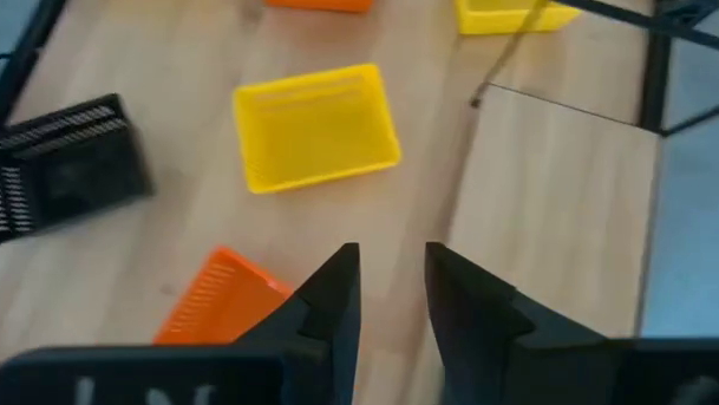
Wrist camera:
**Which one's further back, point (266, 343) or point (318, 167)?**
I'd go with point (318, 167).

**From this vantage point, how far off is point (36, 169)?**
Somewhere near 42.2 cm.

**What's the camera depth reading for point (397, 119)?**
Estimated at 45.6 cm.

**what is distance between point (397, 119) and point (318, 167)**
Somewhere around 11.1 cm.

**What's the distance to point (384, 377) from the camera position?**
I'd say 39.7 cm.

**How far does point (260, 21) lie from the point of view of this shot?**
Around 47.8 cm.

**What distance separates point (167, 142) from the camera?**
I'd estimate 44.1 cm.

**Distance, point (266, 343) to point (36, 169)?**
Roughly 50.9 cm.

